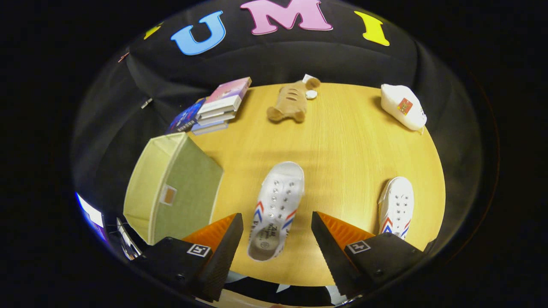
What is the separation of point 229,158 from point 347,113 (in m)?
0.410

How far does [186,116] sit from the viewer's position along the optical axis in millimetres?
518

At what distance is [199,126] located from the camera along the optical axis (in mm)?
482

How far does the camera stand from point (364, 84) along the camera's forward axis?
519 millimetres

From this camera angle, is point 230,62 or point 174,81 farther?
point 174,81

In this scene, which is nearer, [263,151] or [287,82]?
[263,151]

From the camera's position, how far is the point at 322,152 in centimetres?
34.1

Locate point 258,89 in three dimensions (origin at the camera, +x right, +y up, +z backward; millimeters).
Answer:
(-97, 419, -641)

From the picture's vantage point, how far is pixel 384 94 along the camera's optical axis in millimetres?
301

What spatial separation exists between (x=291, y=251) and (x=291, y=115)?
410 mm

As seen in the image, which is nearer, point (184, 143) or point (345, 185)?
point (184, 143)

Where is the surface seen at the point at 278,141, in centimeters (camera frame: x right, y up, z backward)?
(0.4, 5.9, -39.6)

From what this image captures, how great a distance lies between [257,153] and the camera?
389 millimetres

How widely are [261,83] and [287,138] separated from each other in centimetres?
49.7

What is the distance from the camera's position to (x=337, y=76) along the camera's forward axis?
0.528 meters

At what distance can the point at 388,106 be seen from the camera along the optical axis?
0.317 m

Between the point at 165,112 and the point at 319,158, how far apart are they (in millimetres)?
1188

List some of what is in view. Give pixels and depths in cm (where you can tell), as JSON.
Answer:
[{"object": "white pouch", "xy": [404, 107]}, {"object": "pale green fabric storage box", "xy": [171, 188], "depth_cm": 20.1}, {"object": "white canvas shoe", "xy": [275, 210]}, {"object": "wooden table", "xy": [342, 141], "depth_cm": 34.3}, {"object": "brown plush toy", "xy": [291, 102], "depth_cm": 39.6}]
